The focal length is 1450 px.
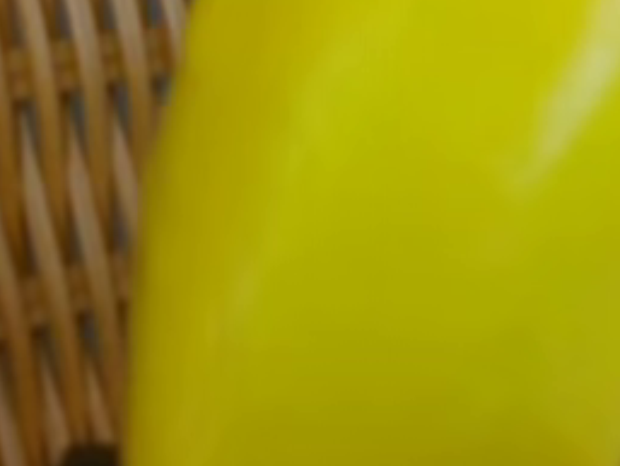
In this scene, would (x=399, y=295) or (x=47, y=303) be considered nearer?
(x=399, y=295)

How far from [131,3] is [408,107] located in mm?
83

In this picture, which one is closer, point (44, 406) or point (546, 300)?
point (546, 300)

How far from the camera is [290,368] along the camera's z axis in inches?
3.02

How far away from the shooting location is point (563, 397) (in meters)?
0.079

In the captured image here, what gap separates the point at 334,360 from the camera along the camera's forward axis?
7.6 cm

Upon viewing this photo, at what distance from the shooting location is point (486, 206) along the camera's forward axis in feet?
0.241

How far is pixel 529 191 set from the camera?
73 mm

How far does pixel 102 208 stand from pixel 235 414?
76mm

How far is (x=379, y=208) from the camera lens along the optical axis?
7.4 cm

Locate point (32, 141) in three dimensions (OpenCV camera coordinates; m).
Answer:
(-0.028, -0.009, 0.148)

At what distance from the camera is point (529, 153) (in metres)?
0.073

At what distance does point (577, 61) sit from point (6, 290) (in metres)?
0.089

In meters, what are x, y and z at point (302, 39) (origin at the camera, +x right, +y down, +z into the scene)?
(0.000, -0.010, 0.074)

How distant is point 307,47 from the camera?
7.3cm
